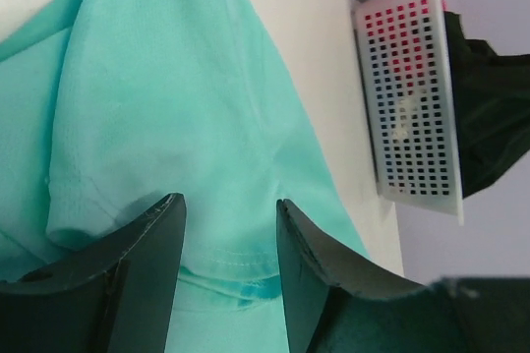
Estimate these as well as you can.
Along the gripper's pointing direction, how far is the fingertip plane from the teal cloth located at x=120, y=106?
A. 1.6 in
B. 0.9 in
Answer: B.
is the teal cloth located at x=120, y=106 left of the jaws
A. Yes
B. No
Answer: A.
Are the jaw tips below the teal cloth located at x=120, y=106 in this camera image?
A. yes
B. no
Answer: A.
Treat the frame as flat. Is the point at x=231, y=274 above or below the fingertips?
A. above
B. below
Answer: B.
